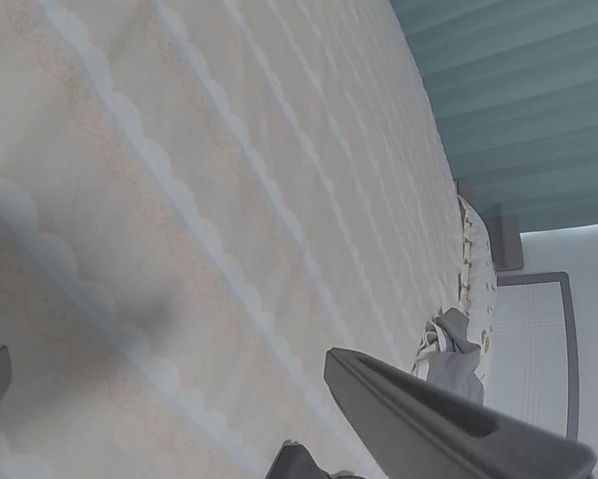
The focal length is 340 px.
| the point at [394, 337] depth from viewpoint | 0.519 m |
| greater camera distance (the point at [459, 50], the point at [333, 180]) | the point at [459, 50] |
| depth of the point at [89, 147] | 0.133 m |
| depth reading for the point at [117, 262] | 0.147 m |
